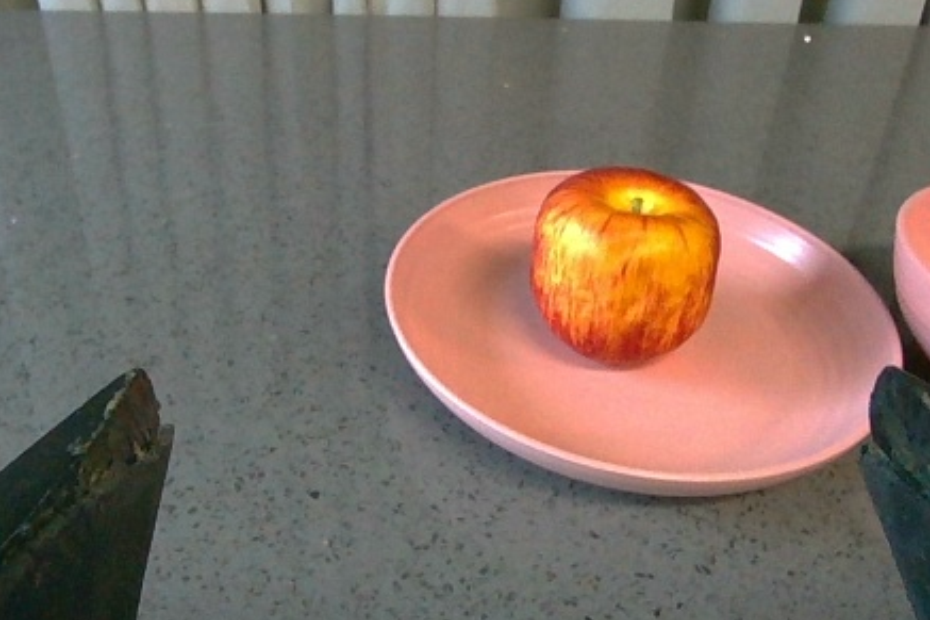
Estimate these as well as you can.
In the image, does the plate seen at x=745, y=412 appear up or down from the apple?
Down.

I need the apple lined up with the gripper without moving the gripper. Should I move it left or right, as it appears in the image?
Left.

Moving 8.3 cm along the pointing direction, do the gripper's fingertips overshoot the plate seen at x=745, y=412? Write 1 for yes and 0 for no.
0

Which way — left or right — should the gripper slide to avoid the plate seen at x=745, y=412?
Left.

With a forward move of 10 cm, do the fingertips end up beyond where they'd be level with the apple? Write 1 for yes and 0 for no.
0

